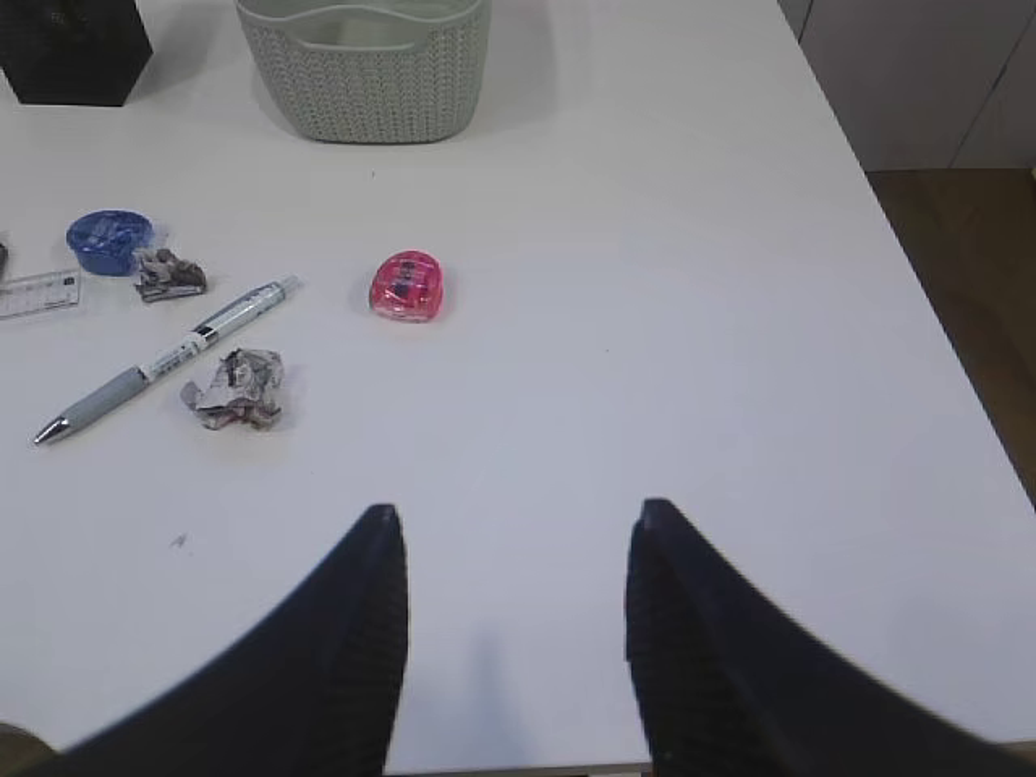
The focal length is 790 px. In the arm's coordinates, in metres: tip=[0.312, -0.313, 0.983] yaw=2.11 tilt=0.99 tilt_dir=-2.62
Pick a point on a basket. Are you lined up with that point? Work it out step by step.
Basket: at (386, 72)
Spot straight below the gripper: (493, 732)
Error right in the picture ≈ -0.062 m
Error up in the picture ≈ 0.356 m
Picture right, in the arm's axes = (cos(yaw), sin(yaw)) = (cos(2.11), sin(2.11)) = (-0.513, 0.858)
Picture up, in the arm's axes = (-sin(yaw), cos(yaw)) = (-0.858, -0.513)
Move = error right * picture right + error up * picture up = -0.062 * (-0.513, 0.858) + 0.356 * (-0.858, -0.513) = (-0.274, -0.236) m
New position = tip + move = (0.312, -0.313) + (-0.274, -0.236) = (0.038, -0.549) m
Distance to move = sqrt((-0.274)^2 + (-0.236)^2) = 0.362 m
Lined up (within 0.02 m)? 0.362 >= 0.02, so no
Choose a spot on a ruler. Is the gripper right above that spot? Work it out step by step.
Ruler: at (26, 295)
Spot straight below the gripper: (493, 732)
Error right in the picture ≈ -0.249 m
Error up in the picture ≈ 0.222 m
Picture right, in the arm's axes = (cos(yaw), sin(yaw)) = (cos(2.11), sin(2.11)) = (-0.513, 0.858)
Picture up, in the arm's axes = (-sin(yaw), cos(yaw)) = (-0.858, -0.513)
Move = error right * picture right + error up * picture up = -0.249 * (-0.513, 0.858) + 0.222 * (-0.858, -0.513) = (-0.063, -0.328) m
New position = tip + move = (0.312, -0.313) + (-0.063, -0.328) = (0.249, -0.641) m
Distance to move = sqrt((-0.063)^2 + (-0.328)^2) = 0.334 m
Lined up (within 0.02 m)? 0.334 >= 0.02, so no
